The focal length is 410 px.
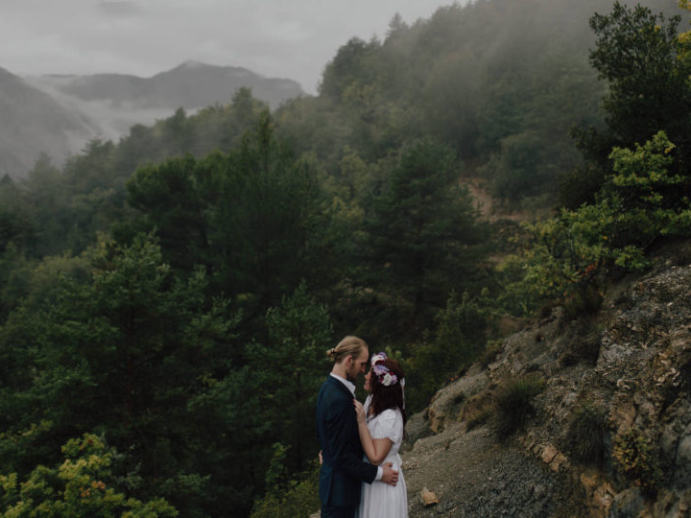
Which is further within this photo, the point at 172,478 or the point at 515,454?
the point at 172,478

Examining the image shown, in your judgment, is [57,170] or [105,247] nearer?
[105,247]

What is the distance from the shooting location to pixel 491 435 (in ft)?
21.8

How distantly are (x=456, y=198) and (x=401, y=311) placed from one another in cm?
656

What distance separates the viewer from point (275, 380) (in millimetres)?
13808

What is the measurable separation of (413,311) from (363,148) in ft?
99.6

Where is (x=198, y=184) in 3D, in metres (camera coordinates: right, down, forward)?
(-7.59, -3.85, 21.76)

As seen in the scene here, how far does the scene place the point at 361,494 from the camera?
3.59 meters

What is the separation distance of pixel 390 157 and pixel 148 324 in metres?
31.6

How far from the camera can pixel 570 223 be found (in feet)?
28.1

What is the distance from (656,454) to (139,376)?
472 inches

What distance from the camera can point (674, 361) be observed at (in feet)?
12.8

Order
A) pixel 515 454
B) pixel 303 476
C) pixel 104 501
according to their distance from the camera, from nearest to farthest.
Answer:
pixel 515 454
pixel 104 501
pixel 303 476

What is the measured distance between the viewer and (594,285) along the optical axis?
7891mm

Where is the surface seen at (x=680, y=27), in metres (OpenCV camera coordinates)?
(30.02, -20.73, 35.98)

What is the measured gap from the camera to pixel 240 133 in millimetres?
62576

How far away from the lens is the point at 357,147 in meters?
47.7

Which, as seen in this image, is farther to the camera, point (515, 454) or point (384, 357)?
point (515, 454)

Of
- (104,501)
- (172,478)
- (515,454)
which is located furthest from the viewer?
(172,478)

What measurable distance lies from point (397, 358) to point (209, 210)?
11899mm

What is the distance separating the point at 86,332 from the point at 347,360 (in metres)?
9.47

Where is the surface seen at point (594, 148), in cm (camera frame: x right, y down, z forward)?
(559, -249, 910)

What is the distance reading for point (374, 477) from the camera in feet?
11.2
